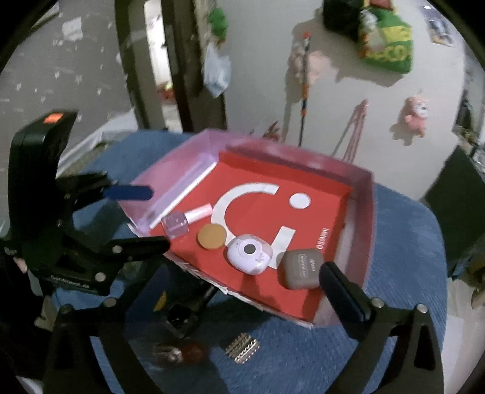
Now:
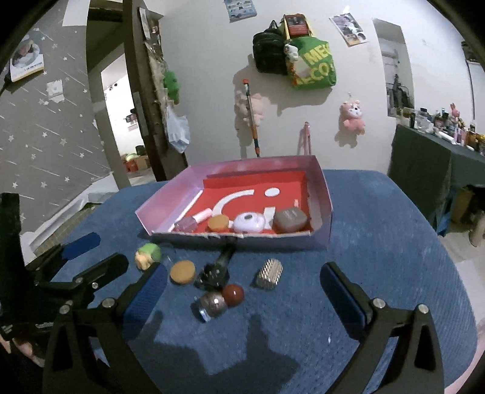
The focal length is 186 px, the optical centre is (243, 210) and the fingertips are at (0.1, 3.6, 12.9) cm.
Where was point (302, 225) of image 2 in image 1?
[315, 286]
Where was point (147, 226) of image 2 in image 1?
[129, 213]
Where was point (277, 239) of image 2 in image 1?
[268, 313]
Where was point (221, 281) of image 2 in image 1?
[187, 331]
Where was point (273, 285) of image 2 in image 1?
[242, 360]
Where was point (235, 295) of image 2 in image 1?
[194, 356]
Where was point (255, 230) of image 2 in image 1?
[252, 271]
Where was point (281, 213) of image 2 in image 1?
[295, 255]
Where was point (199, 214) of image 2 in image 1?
[194, 212]
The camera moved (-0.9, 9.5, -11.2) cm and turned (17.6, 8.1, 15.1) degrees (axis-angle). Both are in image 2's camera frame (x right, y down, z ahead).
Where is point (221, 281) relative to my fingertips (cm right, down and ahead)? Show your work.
In image 1: (187, 331)
Lens distortion: too large to triangulate
Estimated depth ≈ 21.1 cm
Right of the camera ≈ -2.6 cm
Down from the camera ≈ 8.6 cm
Offset = (right, down, depth) - fingertips = (-2.6, 8.6, 21.1) - (0.1, 3.6, 12.9) = (-2.7, 5.0, 8.2) cm
Would closing now pinch that exact spot? no
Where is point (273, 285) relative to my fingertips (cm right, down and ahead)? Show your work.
In image 1: (242, 360)
Lens distortion: too large to triangulate
Estimated depth ≈ 19.9 cm
Right of the camera ≈ 3.5 cm
Down from the camera ≈ 8.7 cm
Offset = (right, down, depth) - fingertips = (3.5, 8.7, 19.9) - (0.1, 3.6, 12.9) = (3.4, 5.1, 7.0) cm
Would closing now pinch that exact spot? no
